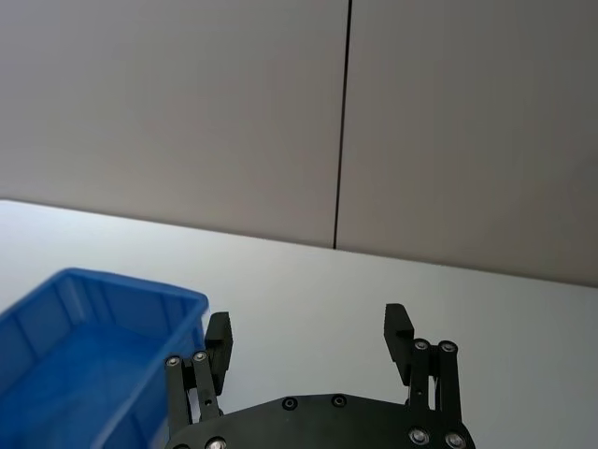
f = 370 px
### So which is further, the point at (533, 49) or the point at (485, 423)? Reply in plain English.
For the point at (533, 49) versus the point at (485, 423), the deeper object is the point at (533, 49).

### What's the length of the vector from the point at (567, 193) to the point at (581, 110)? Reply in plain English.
The real-world distance between the point at (567, 193) and the point at (581, 110) is approximately 0.096 metres.

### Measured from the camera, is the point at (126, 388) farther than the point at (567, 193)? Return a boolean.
False

